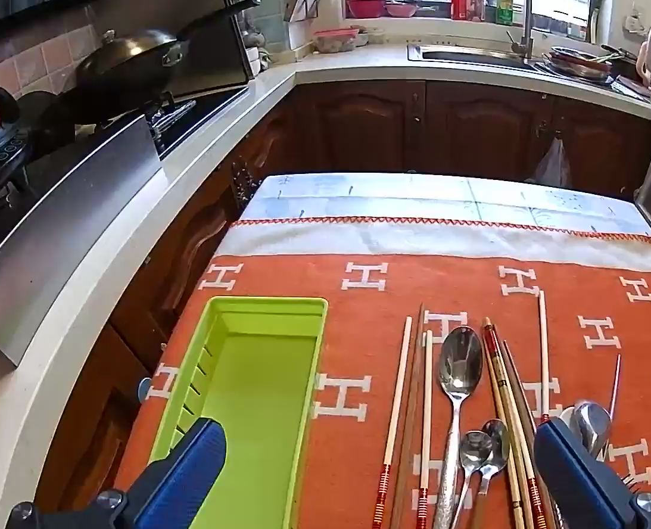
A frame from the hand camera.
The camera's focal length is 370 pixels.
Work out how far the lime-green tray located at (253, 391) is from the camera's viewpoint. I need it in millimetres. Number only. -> 312
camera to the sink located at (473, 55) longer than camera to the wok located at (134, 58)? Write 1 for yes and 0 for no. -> 1
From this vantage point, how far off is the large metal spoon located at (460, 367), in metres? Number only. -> 0.285
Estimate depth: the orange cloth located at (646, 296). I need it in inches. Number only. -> 12.9
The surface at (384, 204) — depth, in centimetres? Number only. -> 51.7
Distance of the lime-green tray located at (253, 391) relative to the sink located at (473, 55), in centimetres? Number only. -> 127.4
